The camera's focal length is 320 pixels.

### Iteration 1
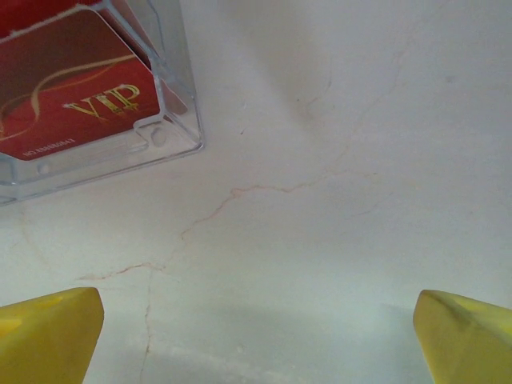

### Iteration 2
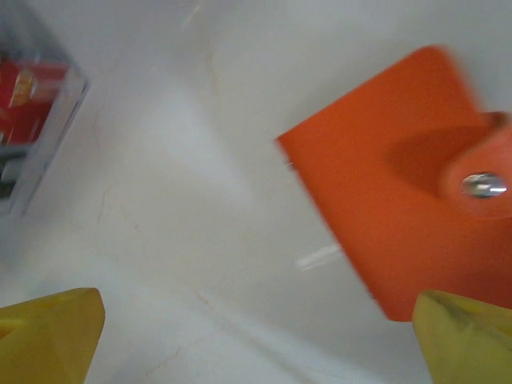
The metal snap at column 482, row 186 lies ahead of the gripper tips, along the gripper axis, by 1.0 inches.
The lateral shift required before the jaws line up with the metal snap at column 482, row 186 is 2.9 inches to the right.
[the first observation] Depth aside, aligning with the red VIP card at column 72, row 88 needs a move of 2.5 inches to the left and 2.2 inches up.
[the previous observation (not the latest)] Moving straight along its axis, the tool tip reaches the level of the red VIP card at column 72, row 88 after 1.7 inches.
